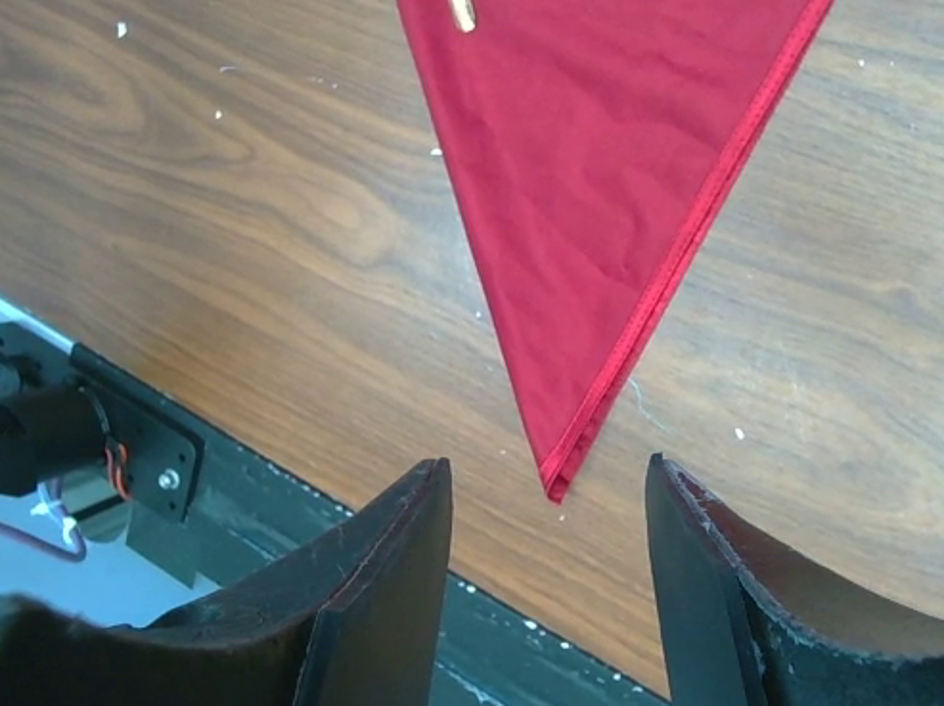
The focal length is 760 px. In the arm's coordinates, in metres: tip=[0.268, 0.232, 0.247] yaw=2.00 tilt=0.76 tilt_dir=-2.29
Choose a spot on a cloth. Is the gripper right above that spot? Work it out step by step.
Cloth: at (604, 104)
Where the gripper would land: (730, 329)
Gap right in the image ≈ -0.064 m
Gap up in the image ≈ 0.106 m
Image right, in the arm's axes = (cos(yaw), sin(yaw)) = (cos(2.00), sin(2.00)) = (-0.416, 0.909)
Image up, in the arm's axes = (-sin(yaw), cos(yaw)) = (-0.909, -0.416)
Move = gap right * image right + gap up * image up = -0.064 * (-0.416, 0.909) + 0.106 * (-0.909, -0.416) = (-0.070, -0.102) m
New position = tip + move = (0.268, 0.232) + (-0.070, -0.102) = (0.198, 0.130) m
Distance to move = sqrt((-0.070)^2 + (-0.102)^2) = 0.124 m
Lined up (within 0.02 m)? 0.124 >= 0.02, so no
